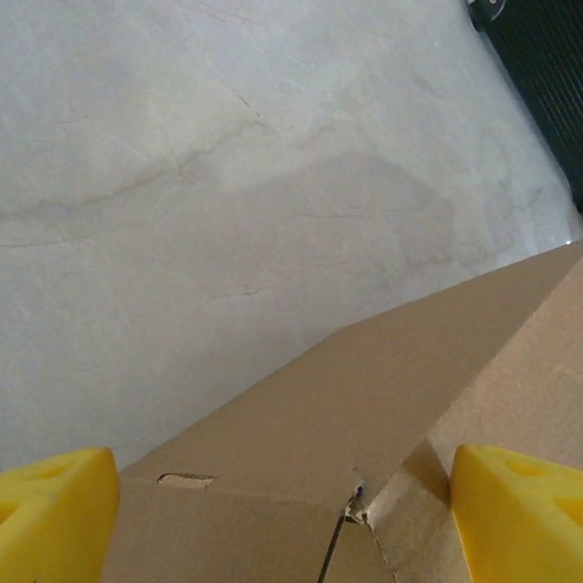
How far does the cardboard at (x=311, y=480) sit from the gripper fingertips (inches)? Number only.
0.3

